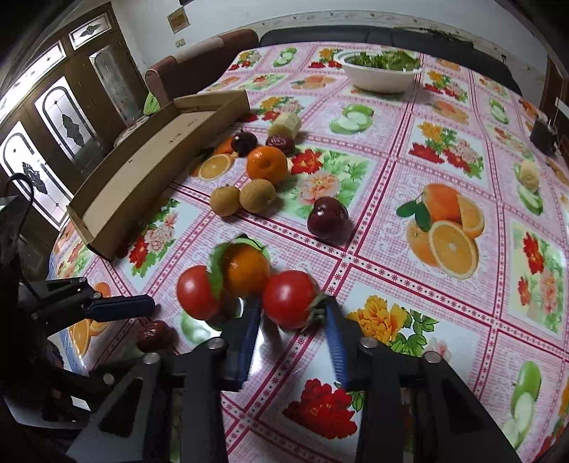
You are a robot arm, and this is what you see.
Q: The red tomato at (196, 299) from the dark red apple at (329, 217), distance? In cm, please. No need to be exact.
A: Somewhere around 10 centimeters.
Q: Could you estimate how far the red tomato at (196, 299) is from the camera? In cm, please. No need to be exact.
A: I'd say 12 centimeters.
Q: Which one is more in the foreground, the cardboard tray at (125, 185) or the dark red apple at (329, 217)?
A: The dark red apple, it seems.
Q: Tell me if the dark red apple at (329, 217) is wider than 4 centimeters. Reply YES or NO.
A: NO
